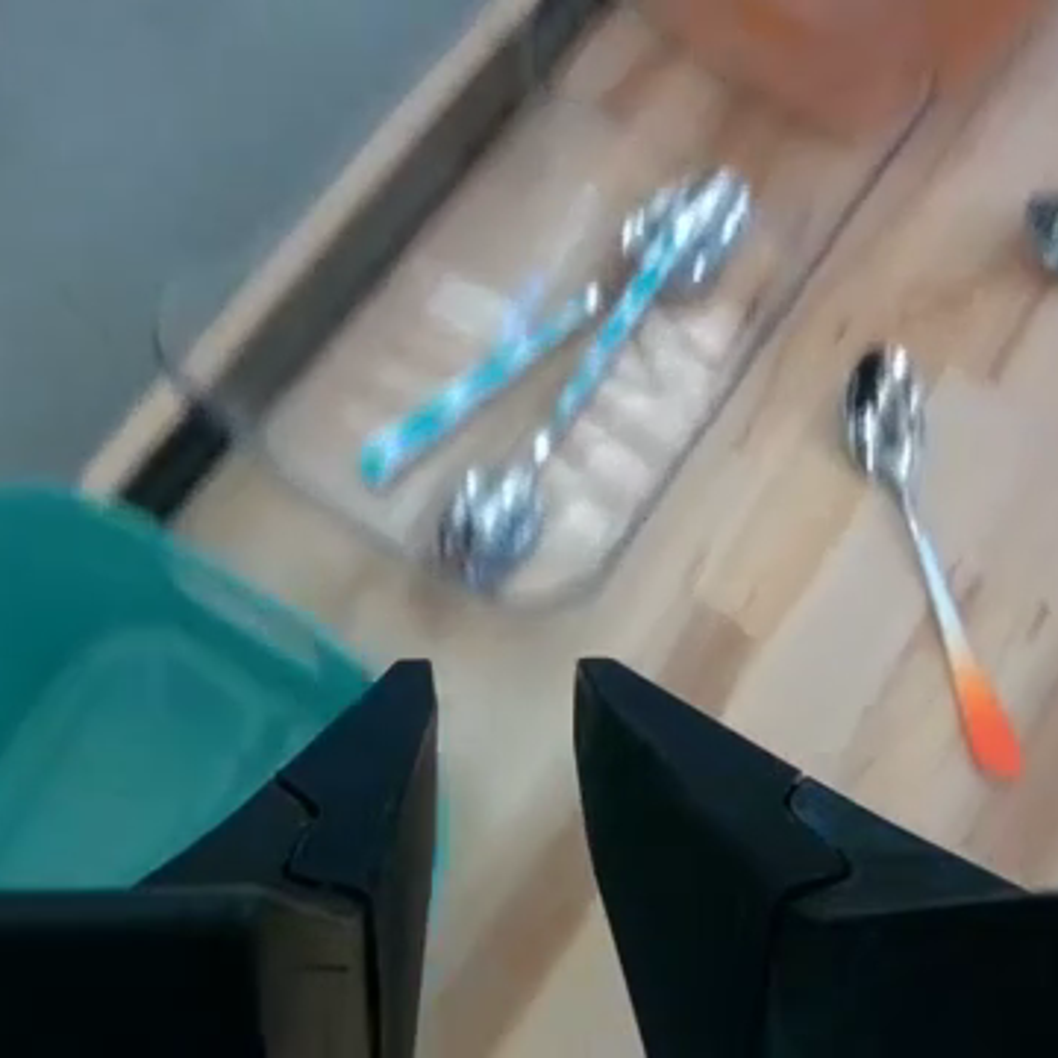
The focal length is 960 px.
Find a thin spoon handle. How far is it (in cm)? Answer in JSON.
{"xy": [980, 706], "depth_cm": 36.0}
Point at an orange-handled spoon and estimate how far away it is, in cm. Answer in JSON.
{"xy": [883, 386], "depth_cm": 37.6}
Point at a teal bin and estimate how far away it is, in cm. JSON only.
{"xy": [110, 689], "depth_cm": 37.7}
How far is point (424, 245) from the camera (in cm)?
42.7
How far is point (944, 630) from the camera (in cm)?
36.9
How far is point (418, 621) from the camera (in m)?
0.382
